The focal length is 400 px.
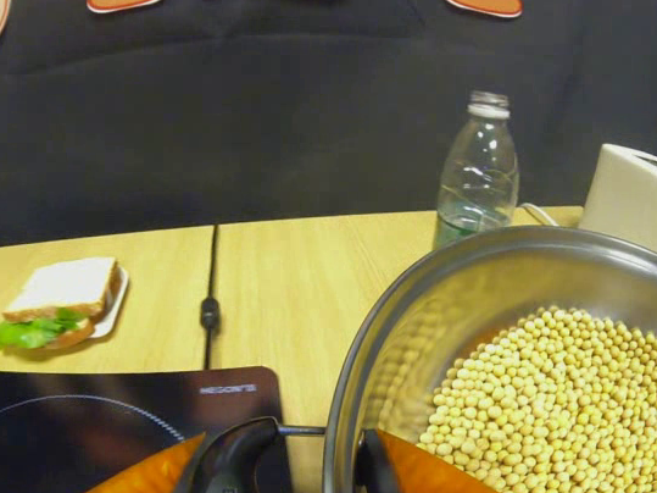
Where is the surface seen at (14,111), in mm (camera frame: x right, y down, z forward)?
(-450, -237, 391)

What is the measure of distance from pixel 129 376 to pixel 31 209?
47.7 cm

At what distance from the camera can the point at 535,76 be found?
0.479 metres

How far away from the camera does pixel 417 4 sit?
0.400 meters

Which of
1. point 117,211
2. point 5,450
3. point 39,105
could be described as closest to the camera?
point 5,450

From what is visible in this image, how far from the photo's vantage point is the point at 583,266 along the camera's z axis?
21.6cm

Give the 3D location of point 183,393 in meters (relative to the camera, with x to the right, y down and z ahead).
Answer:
(-0.091, 0.107, 0.217)

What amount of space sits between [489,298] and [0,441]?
0.335m

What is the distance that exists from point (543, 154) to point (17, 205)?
897mm

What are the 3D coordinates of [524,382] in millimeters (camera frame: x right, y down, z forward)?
(119, 88, 194)

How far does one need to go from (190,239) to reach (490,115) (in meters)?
0.413

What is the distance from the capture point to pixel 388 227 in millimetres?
545

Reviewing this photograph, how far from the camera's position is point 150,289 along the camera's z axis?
1.291 feet

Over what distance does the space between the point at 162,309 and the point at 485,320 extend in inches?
11.93

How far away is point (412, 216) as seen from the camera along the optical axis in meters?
0.581

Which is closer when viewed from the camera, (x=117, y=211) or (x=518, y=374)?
(x=518, y=374)

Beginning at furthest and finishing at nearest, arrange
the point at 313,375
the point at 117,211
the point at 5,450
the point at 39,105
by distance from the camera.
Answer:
the point at 117,211, the point at 39,105, the point at 313,375, the point at 5,450

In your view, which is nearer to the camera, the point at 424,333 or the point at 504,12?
the point at 424,333

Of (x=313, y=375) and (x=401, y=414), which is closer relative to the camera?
(x=401, y=414)

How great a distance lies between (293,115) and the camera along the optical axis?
1.622 feet

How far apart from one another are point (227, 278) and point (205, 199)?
0.191 m

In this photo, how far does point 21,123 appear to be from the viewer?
1.333 ft

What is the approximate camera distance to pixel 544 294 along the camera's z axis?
0.226 meters
